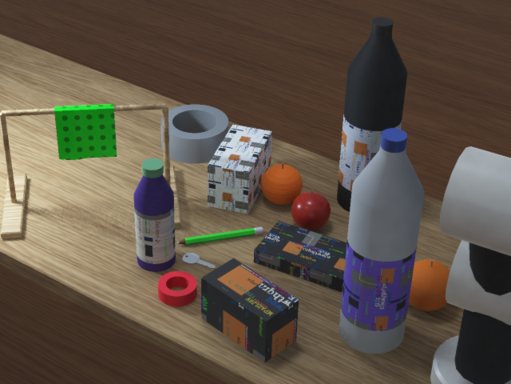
Q: What depth does the camera see the bottle at x=381, y=249 at?
A: The range from the camera to the bottle at x=381, y=249 is 1.24 m.
Q: Camera distance of the spot at x=374, y=282?
A: Seen from the camera, the spot at x=374, y=282 lies at a depth of 1.27 m.
Q: Is the spot at x=212, y=95 nearer than 2 m to the camera or not?
A: Nope.
Q: Relative to the camera, is the spot at x=233, y=197 farther off than the spot at x=227, y=331?
A: Yep.
Q: Tell me the distance from the viewpoint to the spot at x=509, y=378.
A: The spot at x=509, y=378 has a depth from the camera of 1.25 m.
Q: How far into the scene is the spot at x=374, y=122, counting from the camera?
A: Relative to the camera, the spot at x=374, y=122 sits at a depth of 1.50 m.
